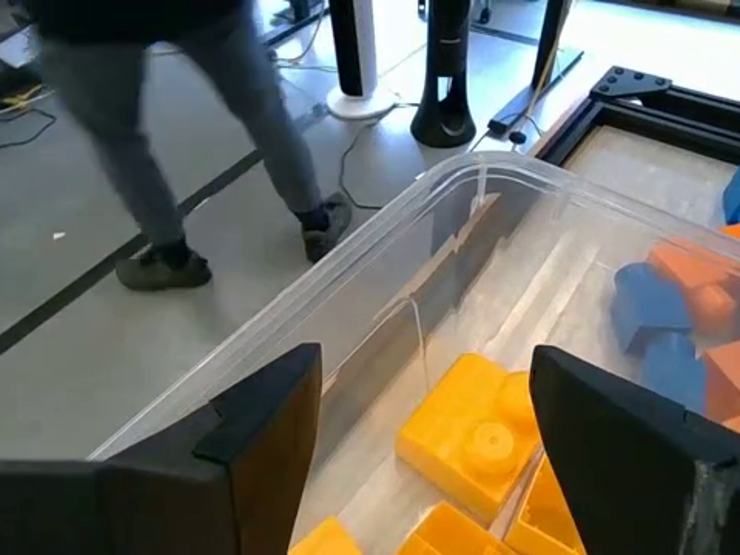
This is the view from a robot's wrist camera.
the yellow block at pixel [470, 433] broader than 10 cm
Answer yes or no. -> No.
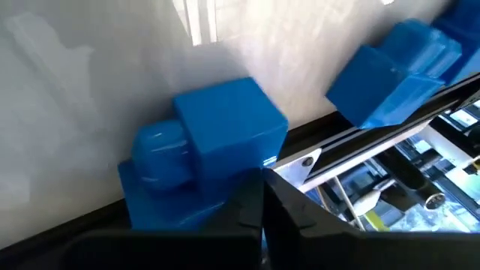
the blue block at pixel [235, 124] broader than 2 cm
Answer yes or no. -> Yes.
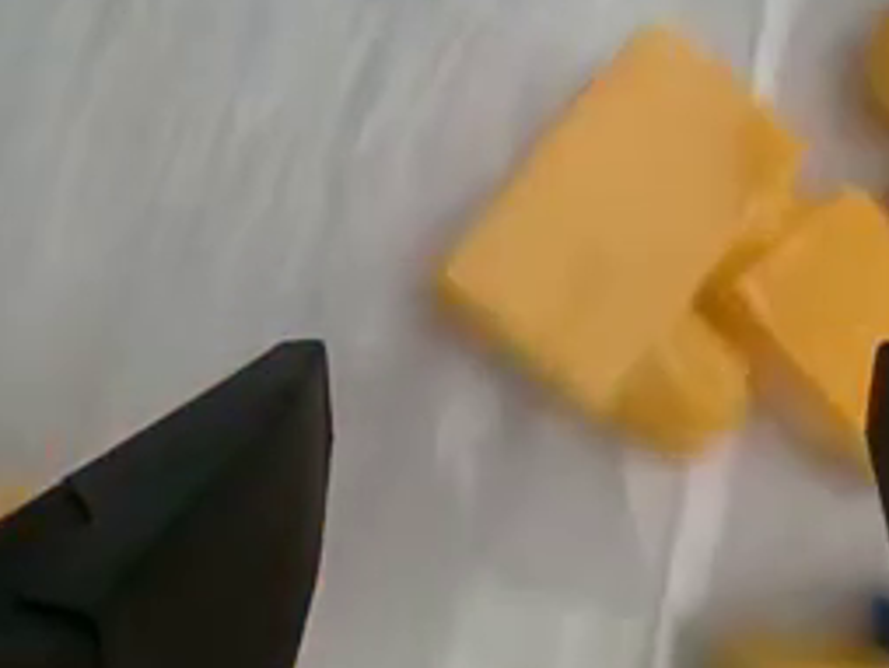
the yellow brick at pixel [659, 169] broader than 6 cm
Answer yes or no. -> No.
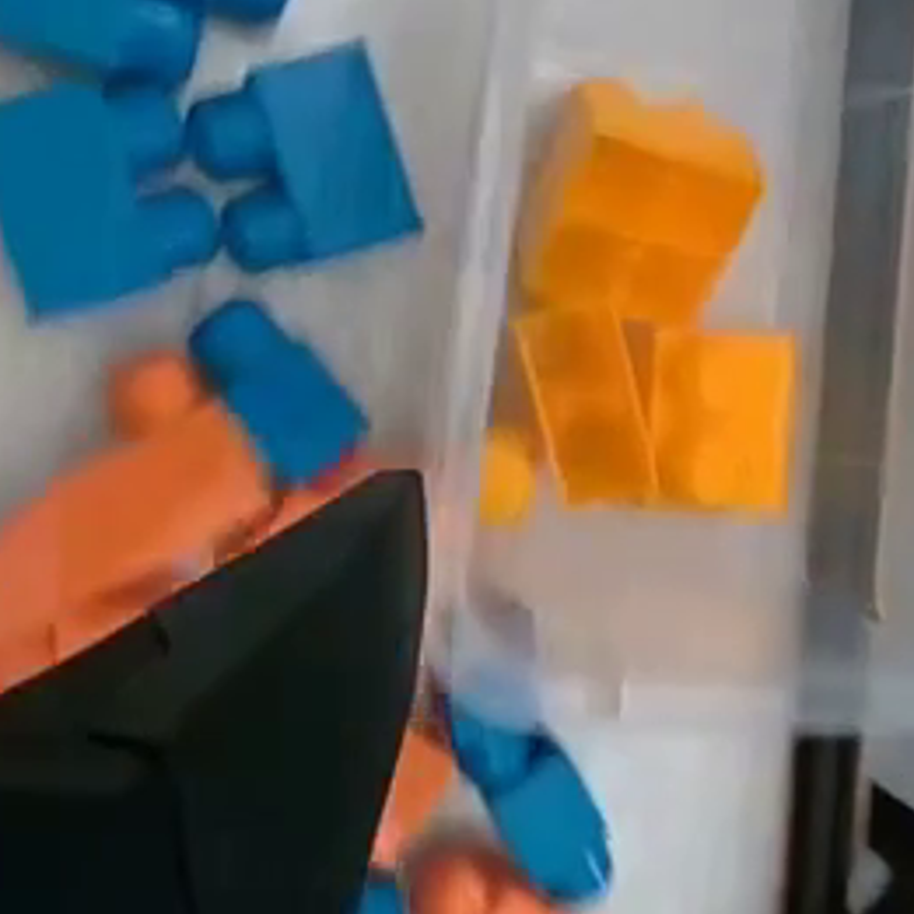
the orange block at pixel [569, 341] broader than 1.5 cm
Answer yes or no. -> Yes.
